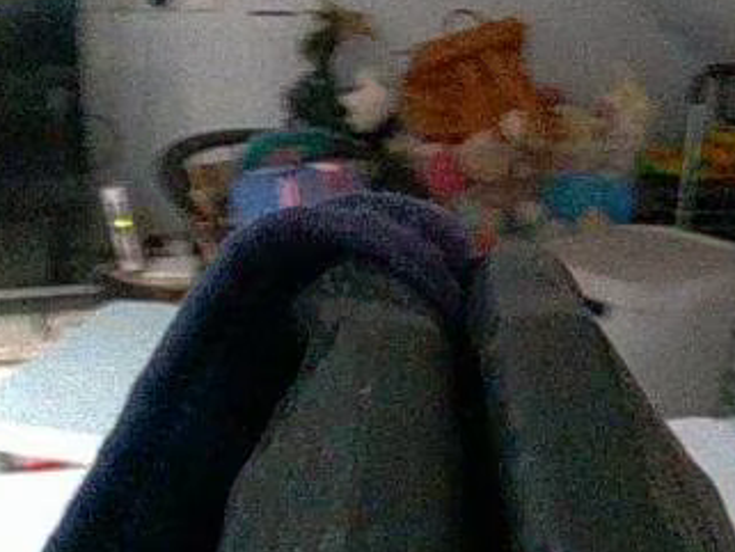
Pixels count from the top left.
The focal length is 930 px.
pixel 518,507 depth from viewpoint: 0.063 m
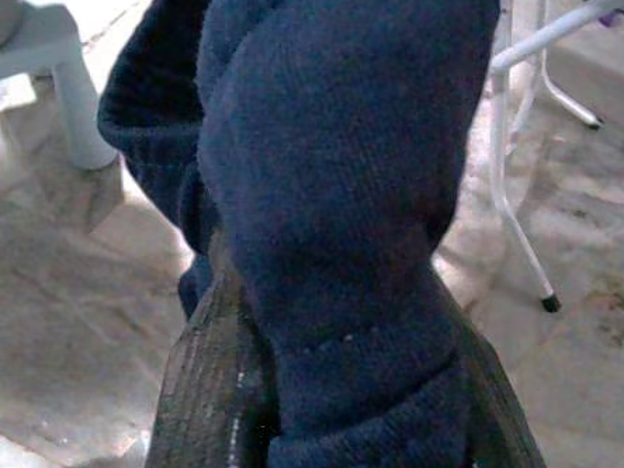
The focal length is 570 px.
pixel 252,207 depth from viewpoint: 0.057 m
